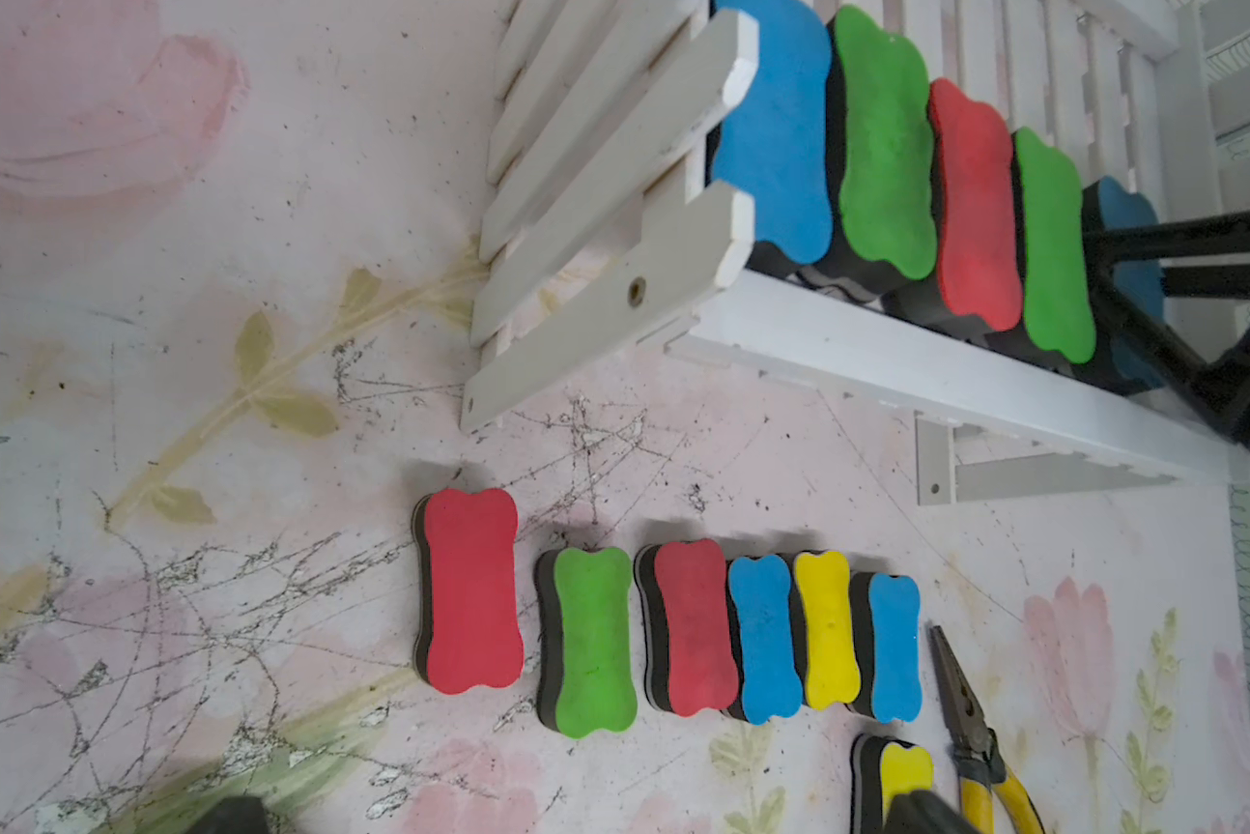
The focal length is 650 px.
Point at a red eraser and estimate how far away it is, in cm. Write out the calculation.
Pixel: (468, 649)
Edges: (424, 592), (515, 591)
Size in pixels = √((515 − 424)² + (592 − 591)²) = 91 px
Physical size ≈ 3.4 cm
Distance from the camera = focal length × physical size / size in pixels = 650 × 3.4 / 91 = 24.3 cm
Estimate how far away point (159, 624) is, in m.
0.219
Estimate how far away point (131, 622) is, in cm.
21.6
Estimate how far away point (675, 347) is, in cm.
15.9
